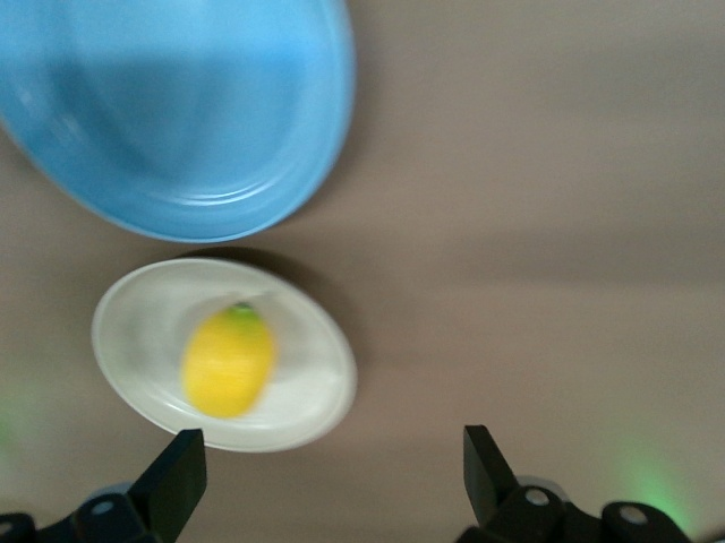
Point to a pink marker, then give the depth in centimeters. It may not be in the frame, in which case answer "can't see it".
can't see it
